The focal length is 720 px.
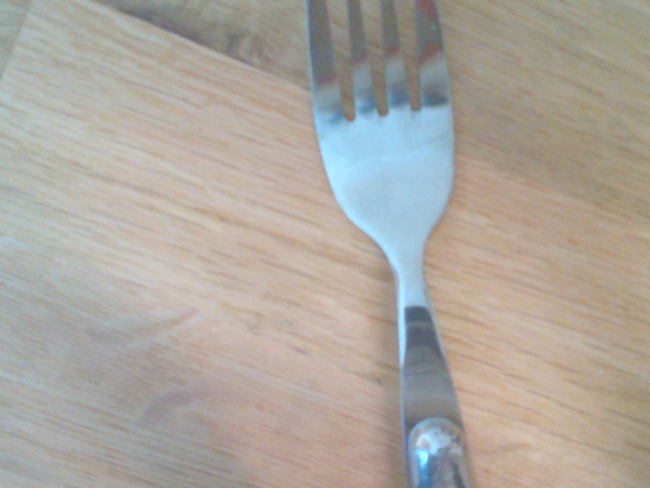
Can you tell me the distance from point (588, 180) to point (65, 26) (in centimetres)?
10.7

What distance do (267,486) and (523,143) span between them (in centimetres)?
8.4

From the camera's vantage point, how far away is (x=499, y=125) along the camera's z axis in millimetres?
143

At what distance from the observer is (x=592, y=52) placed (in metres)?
0.142

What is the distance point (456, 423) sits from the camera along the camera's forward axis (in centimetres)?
13.3

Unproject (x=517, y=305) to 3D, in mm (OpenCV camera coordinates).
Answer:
(38, 12, 142)

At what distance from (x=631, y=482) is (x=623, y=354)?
0.98 inches

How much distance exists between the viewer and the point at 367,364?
0.142m

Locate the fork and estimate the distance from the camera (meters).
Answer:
(393, 177), 0.140 meters

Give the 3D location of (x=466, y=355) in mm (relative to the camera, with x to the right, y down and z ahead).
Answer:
(28, 22, 142)

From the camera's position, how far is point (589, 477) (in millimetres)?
141

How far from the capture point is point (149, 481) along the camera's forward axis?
0.142 meters

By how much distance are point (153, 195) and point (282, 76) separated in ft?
0.113

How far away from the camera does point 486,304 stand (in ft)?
0.466

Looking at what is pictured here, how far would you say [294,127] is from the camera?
0.142 metres
